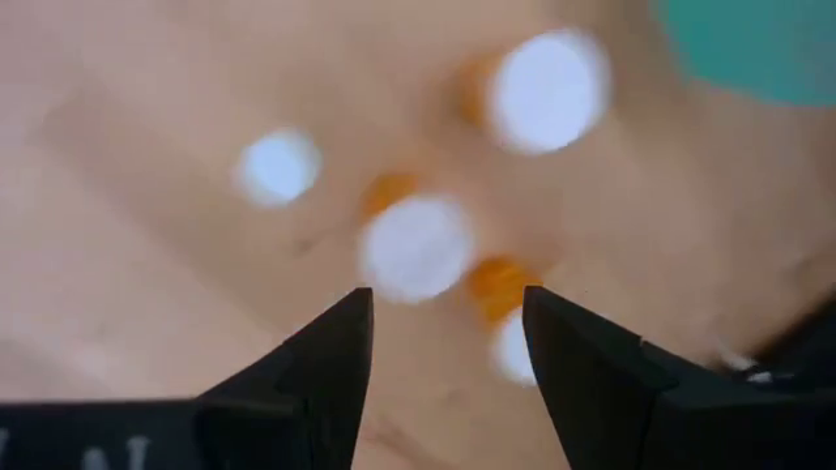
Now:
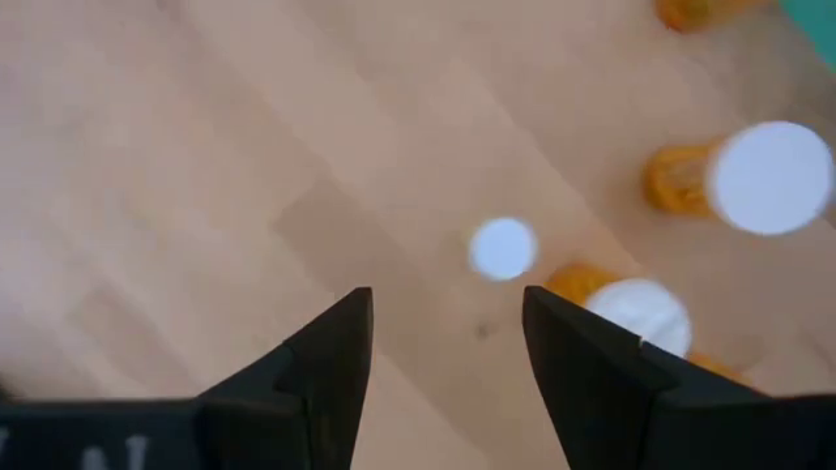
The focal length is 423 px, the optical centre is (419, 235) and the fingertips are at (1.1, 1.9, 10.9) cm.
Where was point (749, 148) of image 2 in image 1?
[524, 64]
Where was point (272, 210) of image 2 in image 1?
[29, 117]
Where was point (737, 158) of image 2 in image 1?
[515, 76]
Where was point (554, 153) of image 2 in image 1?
[361, 61]
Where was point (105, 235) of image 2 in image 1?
out of view
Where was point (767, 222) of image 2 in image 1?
[551, 136]
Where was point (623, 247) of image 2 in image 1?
[434, 163]
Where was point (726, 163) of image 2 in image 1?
[505, 81]
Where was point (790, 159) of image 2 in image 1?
[560, 75]
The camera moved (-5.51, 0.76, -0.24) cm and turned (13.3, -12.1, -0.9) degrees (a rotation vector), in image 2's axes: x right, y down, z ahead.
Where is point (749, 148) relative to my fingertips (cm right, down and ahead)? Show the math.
Match in image 1: (524, 64)
Lens distortion: small
With the camera's turn undone = (524, 64) rotated by (-13.3, 12.1, 0.9) degrees = (617, 164)
Disparity in x = 617 - 749 = -132 px
Pixels from centre = 617 - 419 = 198 px
Depth = (focal length · move right - pixels from centre · move ahead) / disparity = (423 · (-5.51) - 198 · (-0.24)) / (-132) = (-2330.73 - (-47.52)) / (-132) = -2283.21 / (-132) = 17.3 cm
Right of the camera ≈ 13.7 cm
Down from the camera ≈ -3.6 cm
From the fingertips = (right, down, depth) - fingertips = (13.7, -3.6, 17.3) - (1.1, 1.9, 10.9) = (12.6, -5.5, 6.4) cm
Between the fingers? no
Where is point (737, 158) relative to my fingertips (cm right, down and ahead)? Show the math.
Match in image 1: (515, 76)
Lens distortion: small
With the camera's turn undone = (515, 76) rotated by (-13.3, 12.1, 0.9) degrees = (608, 176)
Disparity in x = 608 - 737 = -129 px
Pixels from centre = 608 - 419 = 189 px
Depth = (focal length · move right - pixels from centre · move ahead) / disparity = (423 · (-5.51) - 189 · (-0.24)) / (-129) = (-2330.73 - (-45.36)) / (-129) = -2285.37 / (-129) = 17.7 cm
Right of the camera ≈ 13.5 cm
Down from the camera ≈ -3.3 cm
From the fingertips = (right, down, depth) - fingertips = (13.5, -3.3, 17.7) - (1.1, 1.9, 10.9) = (12.4, -5.2, 6.8) cm
Between the fingers? no
